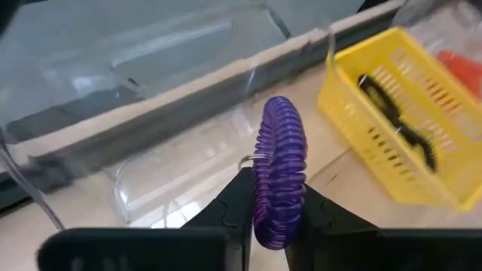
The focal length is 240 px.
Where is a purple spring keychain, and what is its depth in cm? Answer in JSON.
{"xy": [273, 204], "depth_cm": 7.1}
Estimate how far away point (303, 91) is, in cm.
26.1
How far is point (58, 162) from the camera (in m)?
0.17
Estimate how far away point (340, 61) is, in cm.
21.7
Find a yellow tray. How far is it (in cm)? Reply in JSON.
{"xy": [440, 112], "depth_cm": 24.7}
